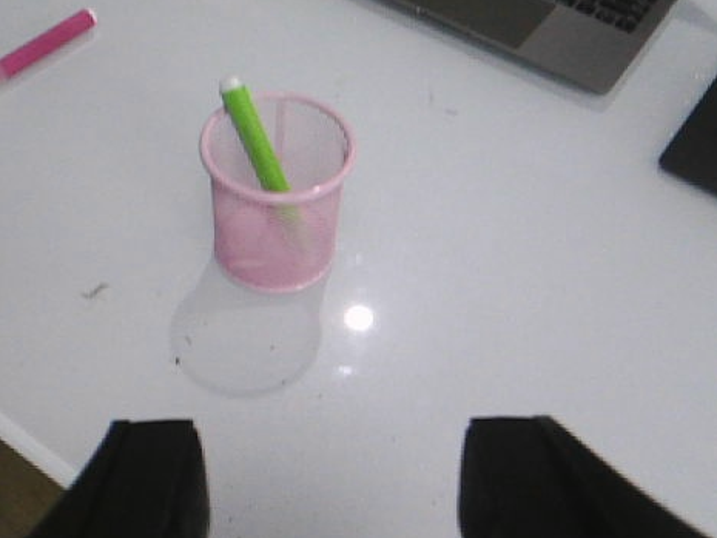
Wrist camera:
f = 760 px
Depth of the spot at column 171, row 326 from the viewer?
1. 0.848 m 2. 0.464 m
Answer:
2
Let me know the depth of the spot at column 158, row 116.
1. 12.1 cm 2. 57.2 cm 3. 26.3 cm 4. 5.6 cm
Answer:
2
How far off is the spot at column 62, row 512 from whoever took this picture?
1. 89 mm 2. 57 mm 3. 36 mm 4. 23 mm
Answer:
1
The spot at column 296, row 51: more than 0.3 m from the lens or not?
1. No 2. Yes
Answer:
2
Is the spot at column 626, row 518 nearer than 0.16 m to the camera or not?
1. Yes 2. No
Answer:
1
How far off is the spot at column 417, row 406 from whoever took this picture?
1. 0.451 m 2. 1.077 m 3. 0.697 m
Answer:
1
